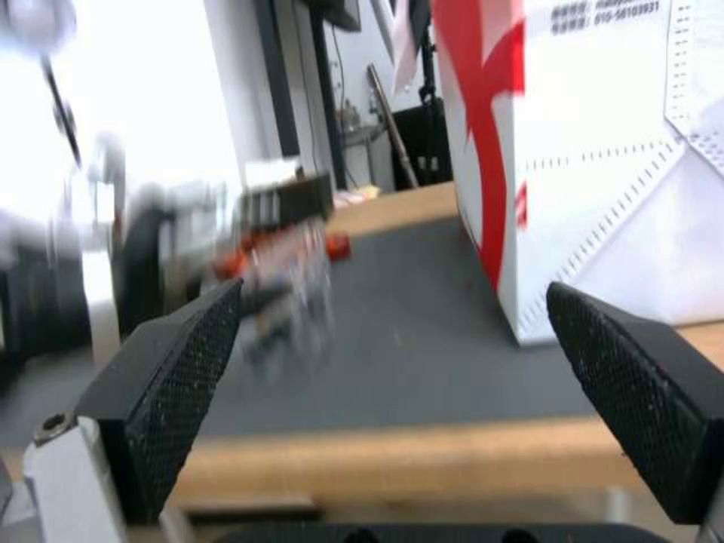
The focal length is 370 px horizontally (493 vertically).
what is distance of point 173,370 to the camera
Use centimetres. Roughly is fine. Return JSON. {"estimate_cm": 8}
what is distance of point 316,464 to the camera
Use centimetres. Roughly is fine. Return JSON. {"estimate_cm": 22}
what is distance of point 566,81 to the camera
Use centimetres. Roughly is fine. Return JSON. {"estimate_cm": 22}
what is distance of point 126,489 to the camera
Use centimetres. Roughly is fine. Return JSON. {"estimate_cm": 7}
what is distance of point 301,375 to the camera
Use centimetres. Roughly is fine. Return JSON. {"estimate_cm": 30}
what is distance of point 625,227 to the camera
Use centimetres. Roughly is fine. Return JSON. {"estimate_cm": 24}
